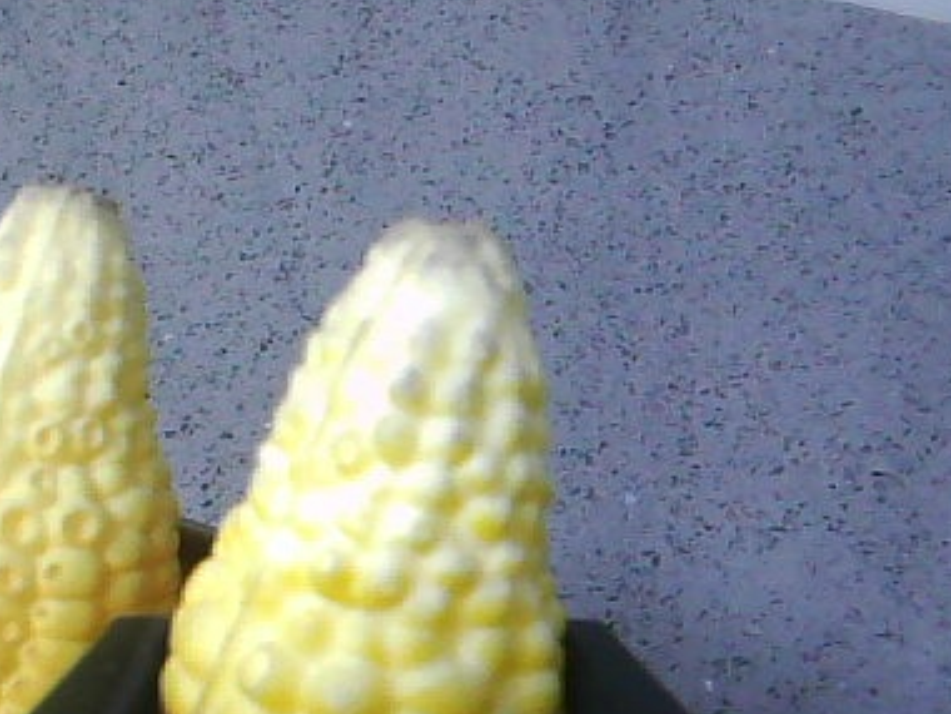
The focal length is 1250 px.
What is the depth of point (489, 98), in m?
0.42
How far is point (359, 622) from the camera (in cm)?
9.8
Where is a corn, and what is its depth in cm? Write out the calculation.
Location: (366, 692)
Edge pixels: (175, 629), (560, 642)
Apparent span = √((560 − 175)² + (642 − 629)²) = 385 px
True span ≈ 3.2 cm
Depth = focal length × true span / apparent span = 1250 × 3.2 / 385 = 10.4 cm
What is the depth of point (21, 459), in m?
0.14
